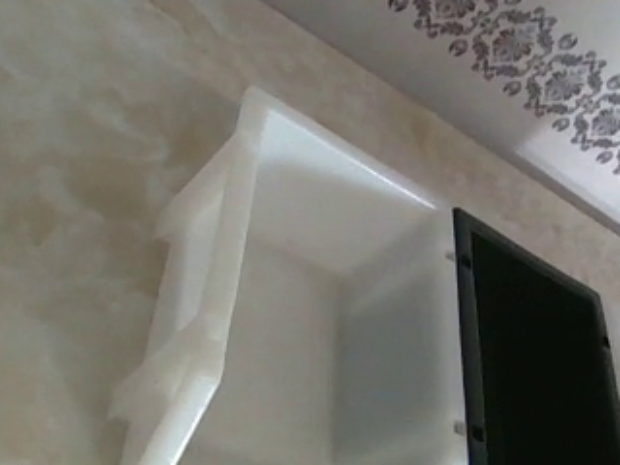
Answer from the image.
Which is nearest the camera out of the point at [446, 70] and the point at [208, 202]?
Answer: The point at [208, 202].
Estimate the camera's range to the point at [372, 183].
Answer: 36.9 cm.
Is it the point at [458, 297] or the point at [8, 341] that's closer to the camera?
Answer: The point at [8, 341].
